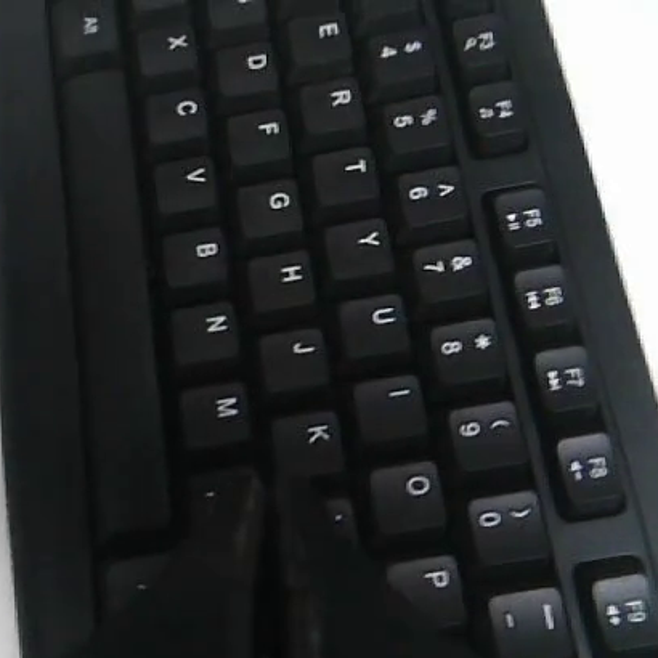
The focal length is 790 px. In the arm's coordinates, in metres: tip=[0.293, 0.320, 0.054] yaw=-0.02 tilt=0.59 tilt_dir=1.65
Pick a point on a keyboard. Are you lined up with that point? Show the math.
Keyboard: pixel (299, 236)
Spot straight below the gripper: (272, 566)
Error right in the image ≈ 0.004 m
Error up in the image ≈ 0.075 m
Image right, in the arm's axes = (cos(yaw), sin(yaw)) = (cos(-0.02), sin(-0.02)) = (1.000, -0.020)
Image up, in the arm's axes = (-sin(yaw), cos(yaw)) = (0.020, 1.000)
Move = error right · image right + error up · image up = 0.004 · (1.000, -0.020) + 0.075 · (0.020, 1.000) = (0.005, 0.075) m
Goal = tip + move = (0.293, 0.320) + (0.005, 0.075) = (0.298, 0.395) m
Distance to move = √(0.005² + 0.075²) = 0.075 m
Lined up (within 0.02 m)? 0.075 ≥ 0.02, so no
